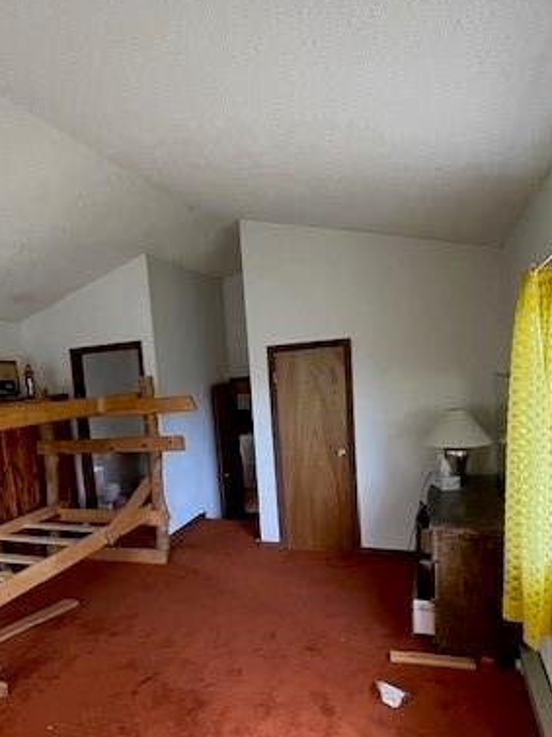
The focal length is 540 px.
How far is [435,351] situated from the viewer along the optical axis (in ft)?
14.7

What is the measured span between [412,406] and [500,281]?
3.53 ft

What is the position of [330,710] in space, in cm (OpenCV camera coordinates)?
(26, 163, 244)

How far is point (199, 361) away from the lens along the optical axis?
5978mm

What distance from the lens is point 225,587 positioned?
12.8 feet

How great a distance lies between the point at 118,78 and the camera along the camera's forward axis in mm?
2142

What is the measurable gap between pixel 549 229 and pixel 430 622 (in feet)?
6.97

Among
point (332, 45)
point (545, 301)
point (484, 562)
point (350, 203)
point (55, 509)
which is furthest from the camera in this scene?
point (55, 509)

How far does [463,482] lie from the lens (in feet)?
12.5

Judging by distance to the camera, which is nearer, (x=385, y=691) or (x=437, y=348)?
(x=385, y=691)

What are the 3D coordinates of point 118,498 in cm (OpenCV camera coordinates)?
(-176, 145, 569)

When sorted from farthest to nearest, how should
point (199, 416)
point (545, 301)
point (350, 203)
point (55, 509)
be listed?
point (199, 416) > point (55, 509) > point (350, 203) > point (545, 301)

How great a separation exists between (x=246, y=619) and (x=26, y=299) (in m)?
3.56

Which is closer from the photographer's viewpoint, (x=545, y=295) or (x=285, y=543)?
(x=545, y=295)

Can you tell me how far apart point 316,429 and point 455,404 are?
3.55 ft

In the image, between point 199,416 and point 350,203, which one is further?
point 199,416

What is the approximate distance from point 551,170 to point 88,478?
4.61m

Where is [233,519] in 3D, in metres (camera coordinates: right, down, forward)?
(-0.49, 1.70, 5.84)

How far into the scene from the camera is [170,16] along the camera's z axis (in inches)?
64.5

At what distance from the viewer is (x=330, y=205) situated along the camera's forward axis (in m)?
3.72

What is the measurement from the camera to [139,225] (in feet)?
14.7

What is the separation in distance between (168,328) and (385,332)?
2116 mm

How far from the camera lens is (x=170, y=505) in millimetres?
5202
